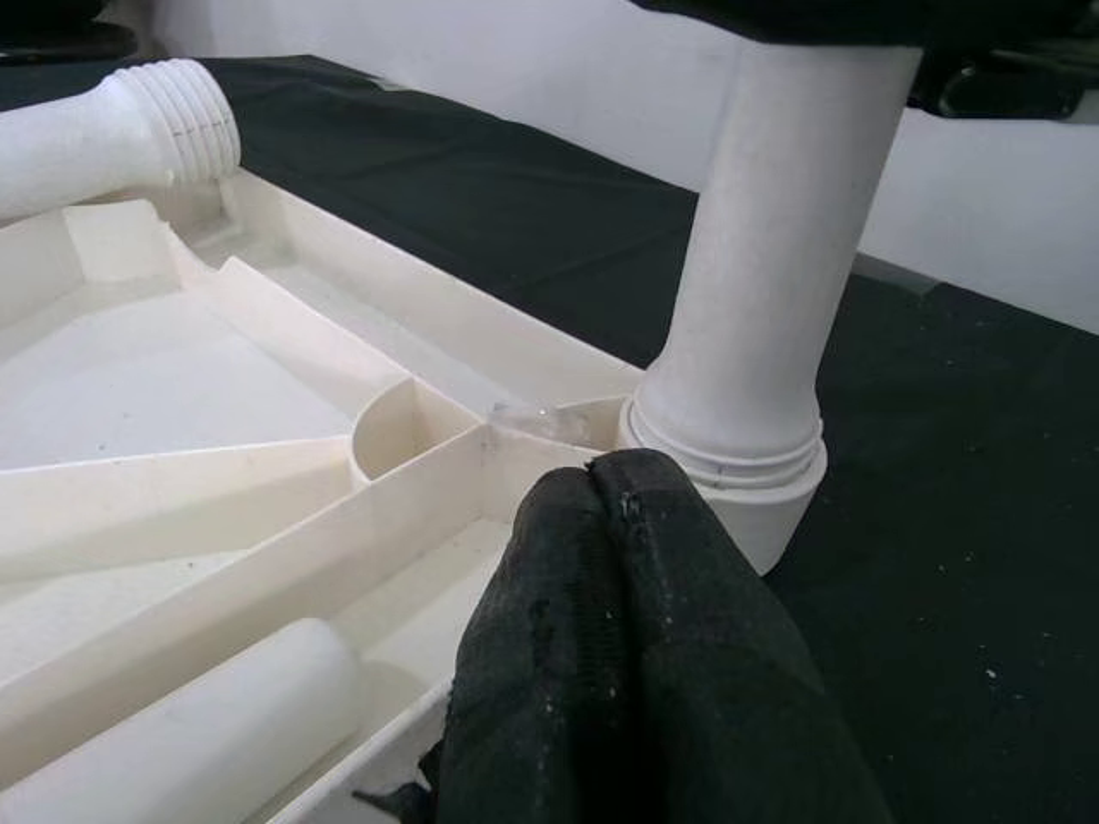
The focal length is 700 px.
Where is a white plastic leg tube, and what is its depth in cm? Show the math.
Location: (155, 124)
Endpoints: (101, 82), (122, 188)
Span in pixels = √((122 − 101)² + (188 − 82)²) = 108 px
Real span ≈ 4.5 cm
Depth = focal length × real span / span in pixels = 700 × 4.5 / 108 = 29.2 cm
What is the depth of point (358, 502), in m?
0.167
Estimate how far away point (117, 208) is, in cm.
29.2
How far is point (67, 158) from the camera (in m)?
0.278
